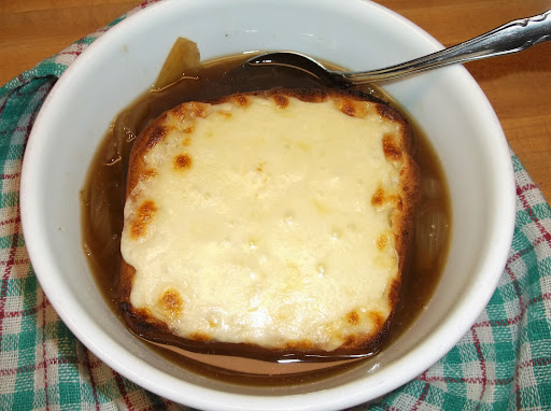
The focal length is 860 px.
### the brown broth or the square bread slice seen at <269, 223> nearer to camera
square bread slice

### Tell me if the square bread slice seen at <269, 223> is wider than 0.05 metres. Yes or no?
Yes.

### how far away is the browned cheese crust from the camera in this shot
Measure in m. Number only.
0.282

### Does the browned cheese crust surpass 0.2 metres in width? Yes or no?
No.

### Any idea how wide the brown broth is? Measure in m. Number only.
0.127

